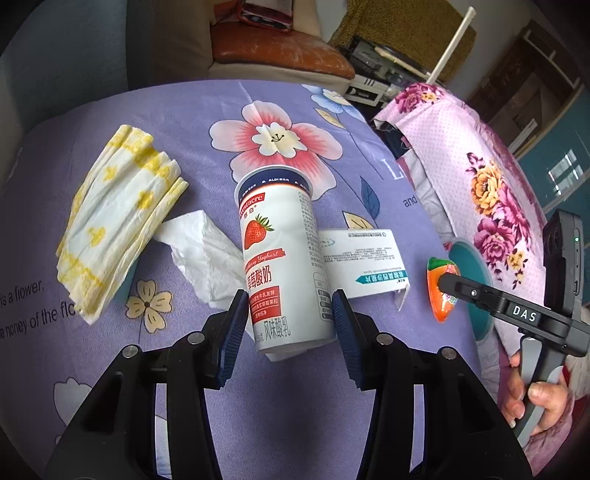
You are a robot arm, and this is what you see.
Q: Tell me whether the spot at pixel (x=158, y=206) is closer to the camera than the spot at pixel (x=359, y=166).
A: yes
Q: Along the viewing direction, how far away is the spot at pixel (x=169, y=201)? Answer in a sentence.
A: In this image, the depth of the spot at pixel (x=169, y=201) is roughly 150 millimetres.
Q: Kindly provide the distance between the spot at pixel (x=257, y=267) and the spot at pixel (x=299, y=116). Answer in a sentence.
A: The spot at pixel (x=257, y=267) and the spot at pixel (x=299, y=116) are 262 millimetres apart.
Q: how far is the spot at pixel (x=158, y=206) from the spot at pixel (x=315, y=363) in real life
Answer in a sentence.
A: The Euclidean distance from the spot at pixel (x=315, y=363) to the spot at pixel (x=158, y=206) measures 168 millimetres.
Q: How far into the scene is the spot at pixel (x=299, y=116), counting from the camera? Answer in a sentence.
A: The distance from the camera to the spot at pixel (x=299, y=116) comes out to 293 millimetres.
